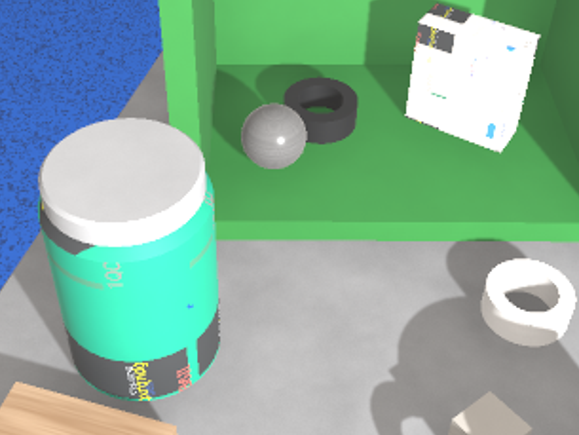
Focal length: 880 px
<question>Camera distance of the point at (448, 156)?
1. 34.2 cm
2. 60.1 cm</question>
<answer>2. 60.1 cm</answer>
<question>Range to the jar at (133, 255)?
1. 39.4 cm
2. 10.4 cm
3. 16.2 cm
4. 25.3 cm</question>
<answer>1. 39.4 cm</answer>
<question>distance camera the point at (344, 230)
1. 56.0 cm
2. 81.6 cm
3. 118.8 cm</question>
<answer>1. 56.0 cm</answer>
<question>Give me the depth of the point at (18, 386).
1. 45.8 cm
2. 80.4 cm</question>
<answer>1. 45.8 cm</answer>
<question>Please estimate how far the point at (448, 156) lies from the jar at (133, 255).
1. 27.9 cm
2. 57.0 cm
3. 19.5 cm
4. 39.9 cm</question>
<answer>1. 27.9 cm</answer>
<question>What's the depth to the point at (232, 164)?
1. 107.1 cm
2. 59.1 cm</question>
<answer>2. 59.1 cm</answer>
